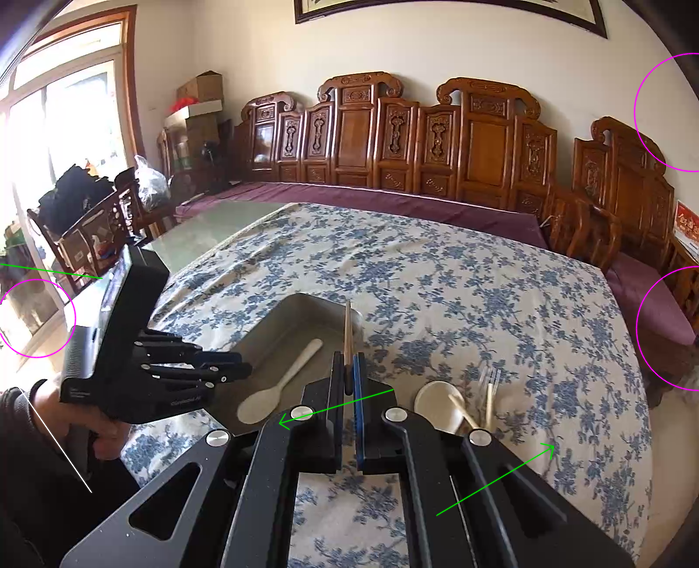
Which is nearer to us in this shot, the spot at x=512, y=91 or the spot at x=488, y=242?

spot at x=488, y=242

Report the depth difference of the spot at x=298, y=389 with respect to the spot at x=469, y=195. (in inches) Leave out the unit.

-32.7

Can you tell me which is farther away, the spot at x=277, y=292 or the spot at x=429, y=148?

spot at x=429, y=148

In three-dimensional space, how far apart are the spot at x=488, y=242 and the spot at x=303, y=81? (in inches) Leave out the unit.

61.0

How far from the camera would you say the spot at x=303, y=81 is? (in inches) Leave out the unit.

50.9

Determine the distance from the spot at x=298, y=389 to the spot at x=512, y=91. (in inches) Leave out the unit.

56.6

